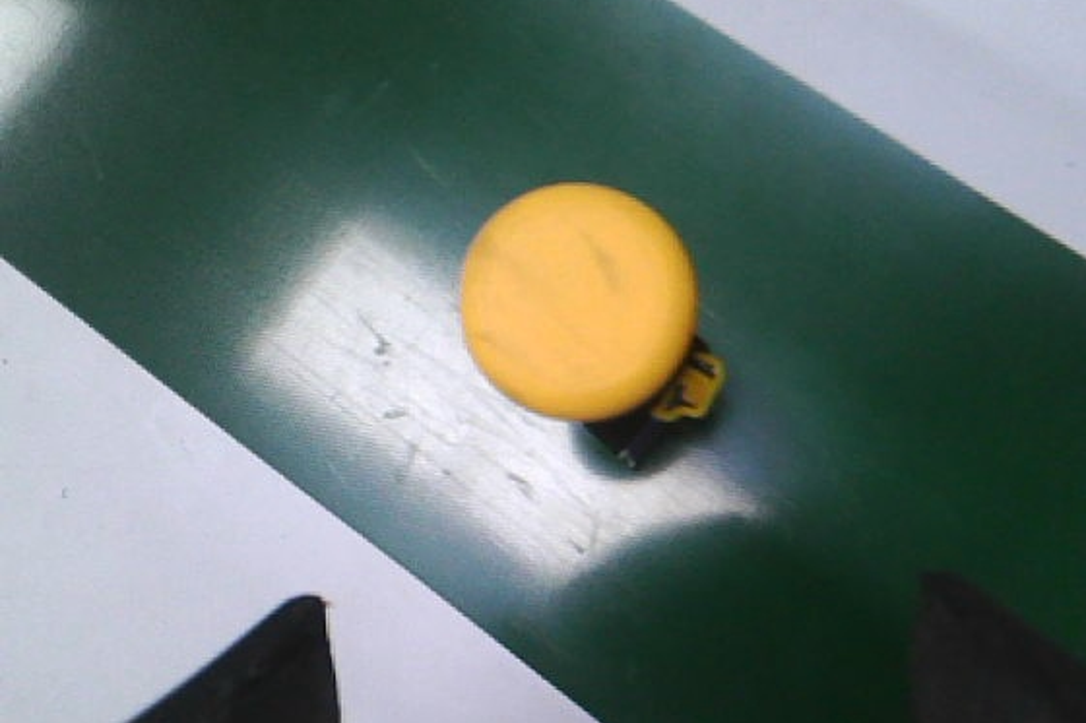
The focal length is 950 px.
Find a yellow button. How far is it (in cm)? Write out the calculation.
Pixel: (578, 293)
Opposite edges: (462, 302), (697, 302)
Apparent span = 697 - 462 = 235 px
Physical span ≈ 2.5 cm
Depth = focal length * physical span / apparent span = 950 * 2.5 / 235 = 10.1 cm
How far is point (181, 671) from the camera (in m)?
0.287
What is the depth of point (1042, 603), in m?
0.204
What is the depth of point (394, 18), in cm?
23.7
